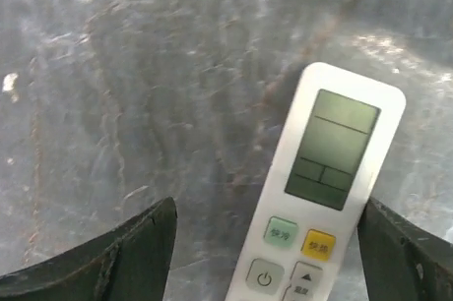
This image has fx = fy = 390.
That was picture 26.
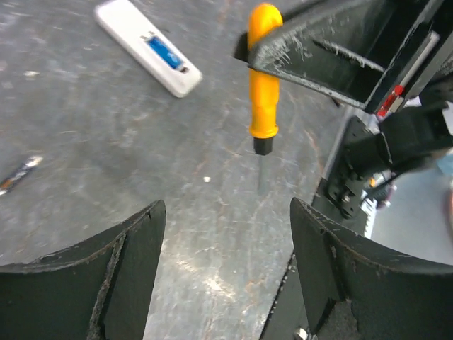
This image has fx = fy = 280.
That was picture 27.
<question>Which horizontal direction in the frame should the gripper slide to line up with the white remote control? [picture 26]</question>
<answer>right</answer>
